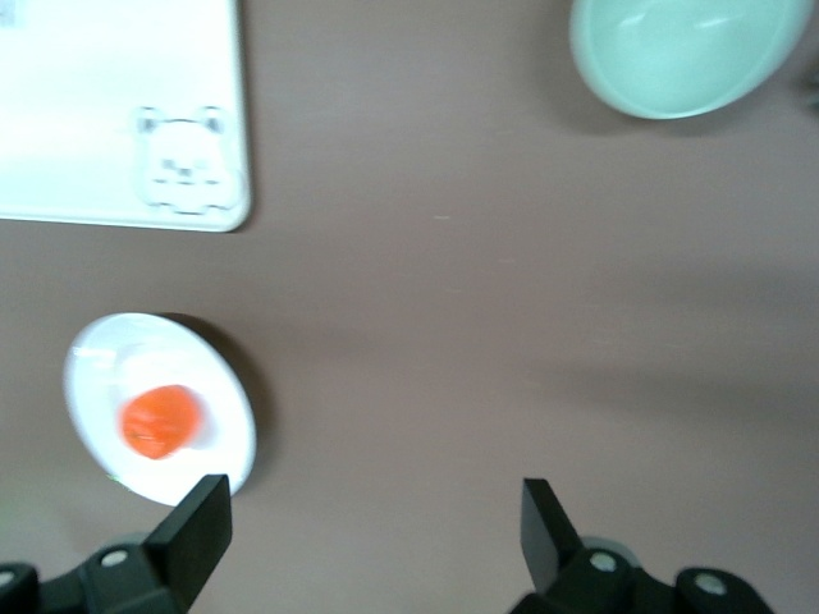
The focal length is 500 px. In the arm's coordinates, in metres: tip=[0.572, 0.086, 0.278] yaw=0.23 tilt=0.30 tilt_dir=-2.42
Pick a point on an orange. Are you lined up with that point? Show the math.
Orange: pixel (160, 420)
Going straight down, the gripper lands at: (483, 297)
Error right in the image ≈ -0.311 m
Error up in the image ≈ -0.130 m
Image right, in the arm's axes = (cos(yaw), sin(yaw)) = (cos(0.23), sin(0.23)) = (0.974, 0.228)
Image up, in the arm's axes = (-sin(yaw), cos(yaw)) = (-0.228, 0.974)
Move = error right × image right + error up × image up = -0.311 × (0.974, 0.228) + (-0.130) × (-0.228, 0.974) = (-0.273, -0.198) m
New position = tip + move = (0.572, 0.086) + (-0.273, -0.198) = (0.299, -0.112) m
Distance to move = √((-0.273)² + (-0.198)²) = 0.337 m
Lined up (within 0.02 m)? 0.337 ≥ 0.02, so no
